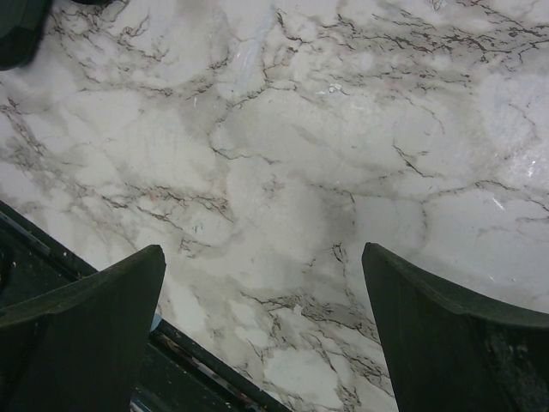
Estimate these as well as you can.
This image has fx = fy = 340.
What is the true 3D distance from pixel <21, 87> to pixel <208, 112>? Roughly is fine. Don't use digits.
Eight inches
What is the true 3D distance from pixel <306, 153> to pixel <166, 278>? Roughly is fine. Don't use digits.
Six inches
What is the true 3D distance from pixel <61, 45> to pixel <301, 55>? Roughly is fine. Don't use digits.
Nine inches
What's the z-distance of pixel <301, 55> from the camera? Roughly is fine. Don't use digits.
Eight inches
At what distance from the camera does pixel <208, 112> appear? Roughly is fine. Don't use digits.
Ten inches
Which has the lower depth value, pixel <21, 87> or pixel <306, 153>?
Pixel <306, 153>
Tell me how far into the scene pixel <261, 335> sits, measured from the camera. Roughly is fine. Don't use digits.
Ten inches
